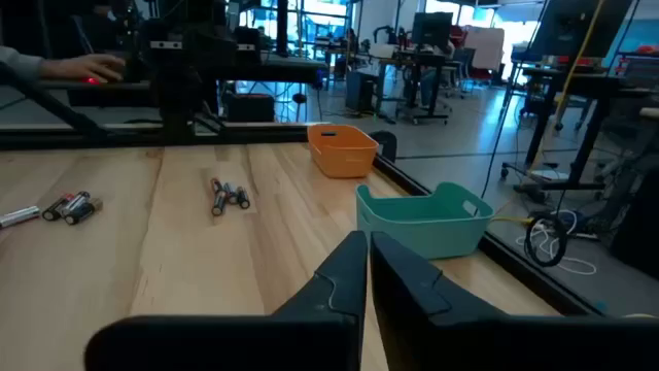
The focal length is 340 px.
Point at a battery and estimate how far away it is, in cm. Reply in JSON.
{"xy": [80, 212], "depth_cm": 40.4}
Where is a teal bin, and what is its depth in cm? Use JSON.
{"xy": [430, 222], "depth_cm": 33.0}
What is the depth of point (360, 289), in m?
0.068
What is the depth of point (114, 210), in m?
0.430
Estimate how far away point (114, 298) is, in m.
0.296
